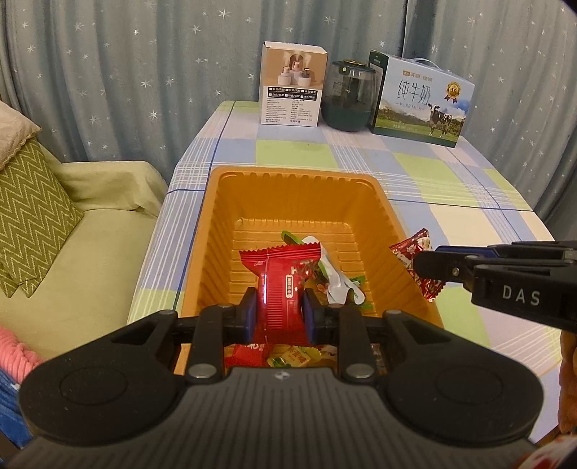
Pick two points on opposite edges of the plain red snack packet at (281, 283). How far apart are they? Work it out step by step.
True span ≈ 5.7 cm
Edges: (279, 246), (286, 344)
Span in pixels = √((286 - 279)² + (344 - 246)²) = 98 px
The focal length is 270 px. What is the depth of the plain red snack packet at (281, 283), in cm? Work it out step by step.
Distance = focal length · true span / span in pixels = 270 · 5.7 / 98 = 15.7 cm
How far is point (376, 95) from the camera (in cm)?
55.5
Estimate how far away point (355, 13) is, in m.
0.57
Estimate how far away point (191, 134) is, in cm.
83.3
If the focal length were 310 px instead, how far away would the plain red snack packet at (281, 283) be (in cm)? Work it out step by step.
Distance = focal length · true span / span in pixels = 310 · 5.7 / 98 = 18.0 cm
